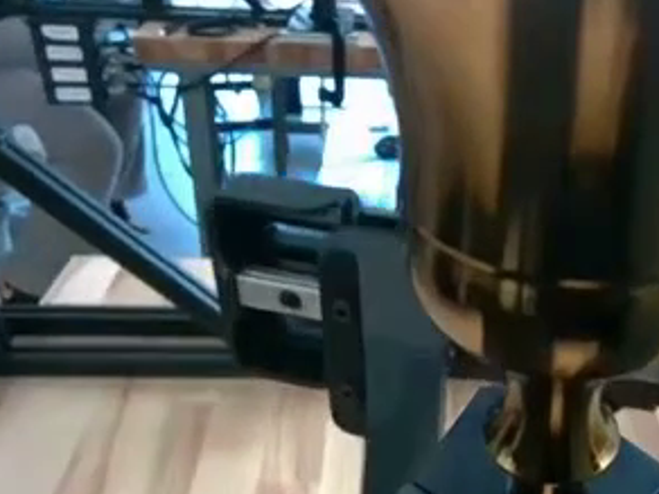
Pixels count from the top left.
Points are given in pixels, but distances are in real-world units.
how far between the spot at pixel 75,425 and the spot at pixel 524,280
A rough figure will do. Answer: approx 57cm
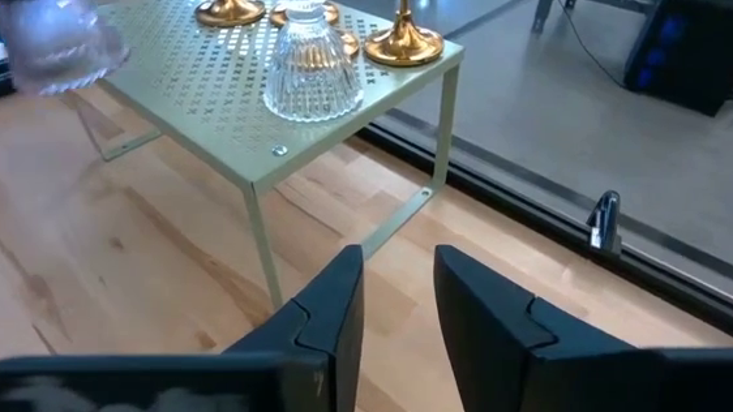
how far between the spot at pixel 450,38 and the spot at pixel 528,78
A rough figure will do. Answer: approx 63cm
